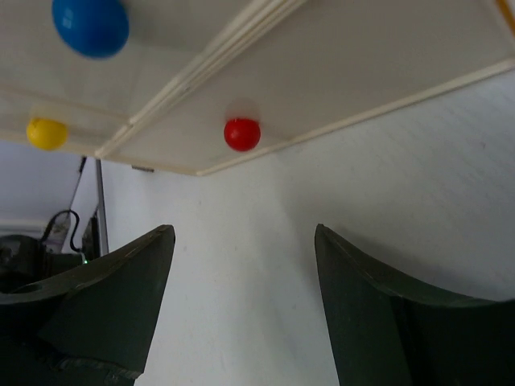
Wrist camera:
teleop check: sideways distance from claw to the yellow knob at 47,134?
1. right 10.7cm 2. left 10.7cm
2. left 10.7cm
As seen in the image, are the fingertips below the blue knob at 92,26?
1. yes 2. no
1. yes
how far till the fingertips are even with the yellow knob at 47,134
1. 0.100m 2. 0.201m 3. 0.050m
3. 0.050m
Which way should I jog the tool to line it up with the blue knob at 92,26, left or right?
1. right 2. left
2. left
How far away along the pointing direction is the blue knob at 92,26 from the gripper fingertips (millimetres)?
6mm
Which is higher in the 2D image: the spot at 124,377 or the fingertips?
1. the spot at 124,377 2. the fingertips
2. the fingertips
